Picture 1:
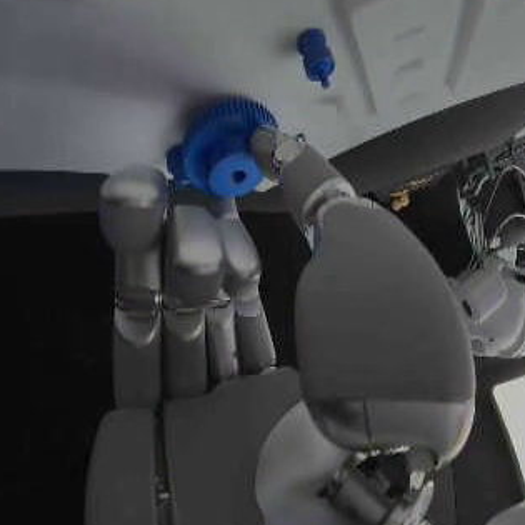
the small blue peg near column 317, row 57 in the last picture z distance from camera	7.5 centimeters
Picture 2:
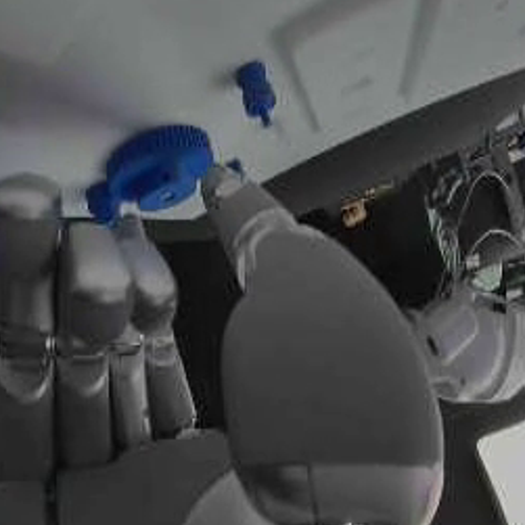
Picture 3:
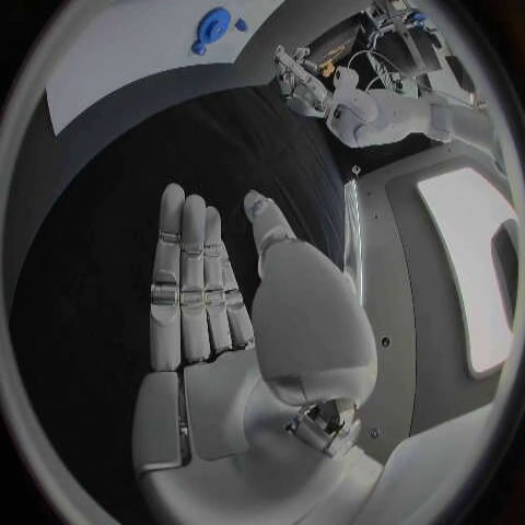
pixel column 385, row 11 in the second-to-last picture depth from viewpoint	9.0 centimeters
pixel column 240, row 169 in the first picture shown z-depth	12.4 centimeters
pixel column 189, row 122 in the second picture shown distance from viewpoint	12.9 centimeters
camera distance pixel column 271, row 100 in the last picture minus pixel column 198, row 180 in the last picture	54.0 centimeters
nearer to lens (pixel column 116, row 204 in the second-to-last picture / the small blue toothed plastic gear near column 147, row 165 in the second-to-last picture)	the small blue toothed plastic gear near column 147, row 165 in the second-to-last picture
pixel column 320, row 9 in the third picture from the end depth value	6.4 centimeters
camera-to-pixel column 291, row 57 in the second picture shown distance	10.2 centimeters
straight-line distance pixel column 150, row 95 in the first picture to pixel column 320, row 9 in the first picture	8.2 centimeters
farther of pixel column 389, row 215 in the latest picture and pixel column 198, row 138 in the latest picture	pixel column 389, row 215 in the latest picture
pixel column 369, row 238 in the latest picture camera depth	158.3 centimeters
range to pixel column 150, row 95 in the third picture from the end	8.8 centimeters
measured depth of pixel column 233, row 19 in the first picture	6.4 centimeters
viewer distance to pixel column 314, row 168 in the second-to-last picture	33.5 centimeters
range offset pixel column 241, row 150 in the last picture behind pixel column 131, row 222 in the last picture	37.3 centimeters
